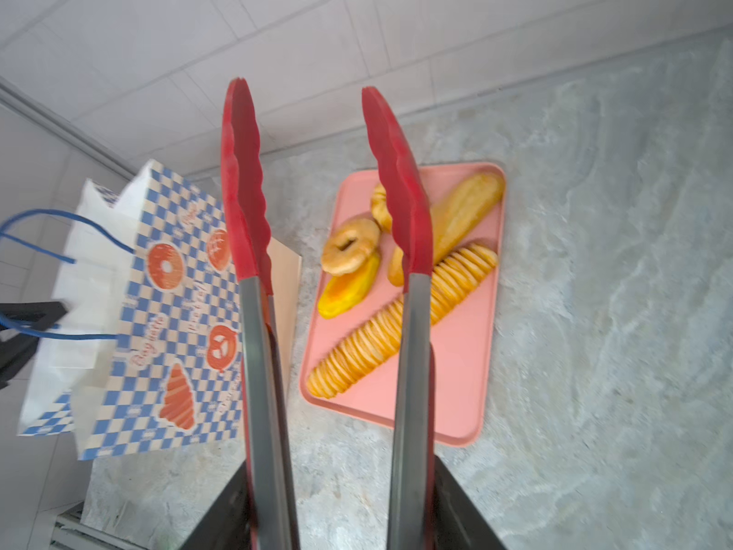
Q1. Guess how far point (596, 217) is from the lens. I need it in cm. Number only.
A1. 42.6

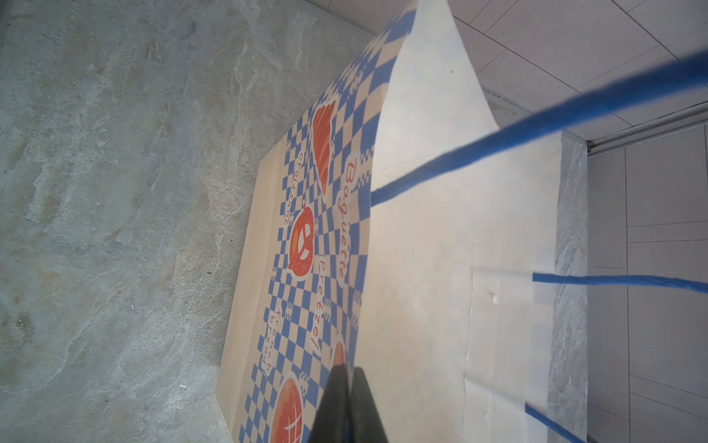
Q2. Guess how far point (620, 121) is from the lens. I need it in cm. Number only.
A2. 58.3

